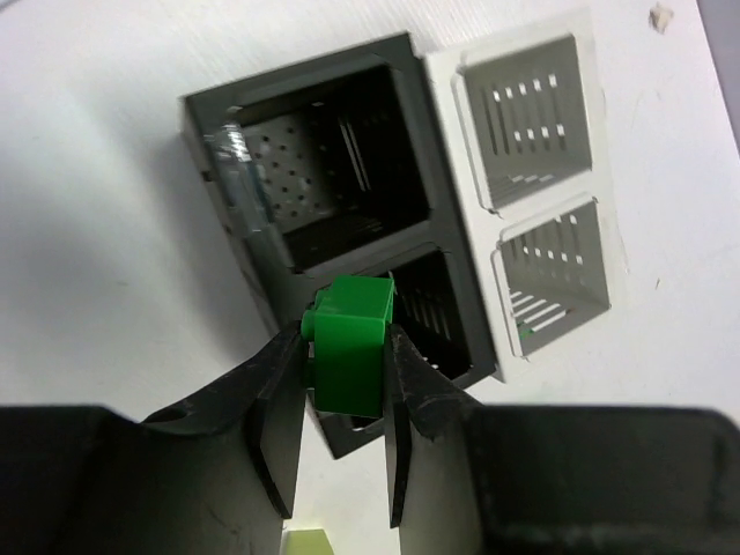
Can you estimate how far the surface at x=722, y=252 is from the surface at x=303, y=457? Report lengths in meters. Approximately 0.531 m.
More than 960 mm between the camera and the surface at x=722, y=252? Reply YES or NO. NO
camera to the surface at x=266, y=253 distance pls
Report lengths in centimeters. Roughly 20.3 cm.
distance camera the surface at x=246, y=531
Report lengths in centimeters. Estimated at 7.6 cm.
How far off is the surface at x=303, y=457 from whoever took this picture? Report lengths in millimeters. Roughly 377 mm from the viewpoint.
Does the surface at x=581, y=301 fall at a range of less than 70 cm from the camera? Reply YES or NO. YES
